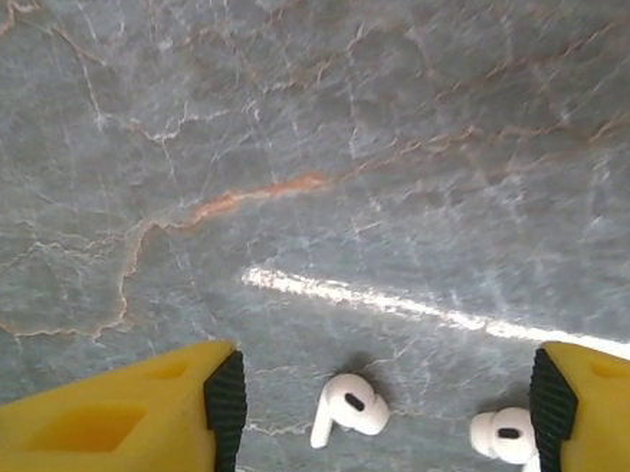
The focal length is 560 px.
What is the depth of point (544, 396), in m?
0.085
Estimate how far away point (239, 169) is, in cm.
18.8
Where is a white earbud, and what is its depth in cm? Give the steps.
Pixel: (348, 403)
Edge pixels: (338, 375), (350, 427)
Size in pixels = sqrt((350 - 338)**2 + (427 - 375)**2) = 53 px
Actual size ~ 1.7 cm
Depth = focal length * actual size / size in pixels = 560 * 1.7 / 53 = 18.0 cm
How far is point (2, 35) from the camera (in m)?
0.208
